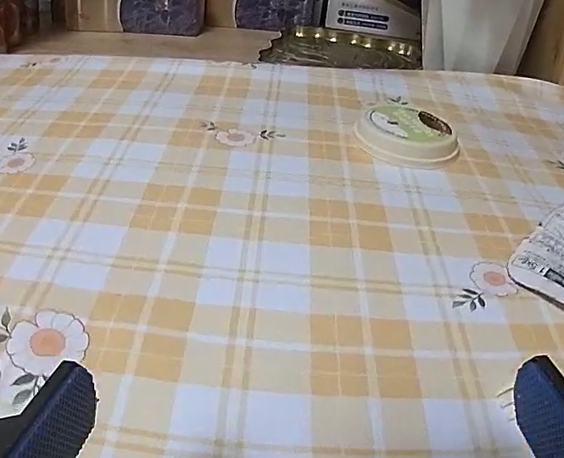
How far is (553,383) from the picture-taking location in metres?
0.09

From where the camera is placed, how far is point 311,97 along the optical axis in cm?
47.6

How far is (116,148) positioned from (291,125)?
143mm

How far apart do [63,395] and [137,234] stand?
0.20m

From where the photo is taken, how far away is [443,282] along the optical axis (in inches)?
10.99

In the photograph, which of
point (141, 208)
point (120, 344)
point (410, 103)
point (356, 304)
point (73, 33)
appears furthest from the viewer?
point (73, 33)

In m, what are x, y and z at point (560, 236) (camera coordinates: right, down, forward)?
(0.181, 0.006, 0.306)

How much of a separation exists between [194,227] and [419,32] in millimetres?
648

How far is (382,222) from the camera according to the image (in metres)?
0.32

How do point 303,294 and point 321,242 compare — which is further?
point 321,242

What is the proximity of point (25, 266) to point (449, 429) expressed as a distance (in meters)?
0.23

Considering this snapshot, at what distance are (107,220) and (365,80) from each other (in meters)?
0.34

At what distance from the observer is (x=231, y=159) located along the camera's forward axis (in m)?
0.37

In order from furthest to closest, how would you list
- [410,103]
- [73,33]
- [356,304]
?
[73,33] → [410,103] → [356,304]

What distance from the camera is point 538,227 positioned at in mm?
315

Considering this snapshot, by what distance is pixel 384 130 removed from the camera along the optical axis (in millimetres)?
392

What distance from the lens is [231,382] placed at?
0.21 meters

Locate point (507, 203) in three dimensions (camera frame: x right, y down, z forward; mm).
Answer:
(164, -18, 356)

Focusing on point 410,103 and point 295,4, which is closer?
point 410,103

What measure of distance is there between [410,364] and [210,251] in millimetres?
122

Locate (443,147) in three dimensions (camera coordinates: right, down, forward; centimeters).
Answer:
(12.4, -6.3, 38.5)

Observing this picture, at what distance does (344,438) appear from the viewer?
0.20 metres

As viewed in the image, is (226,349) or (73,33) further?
(73,33)
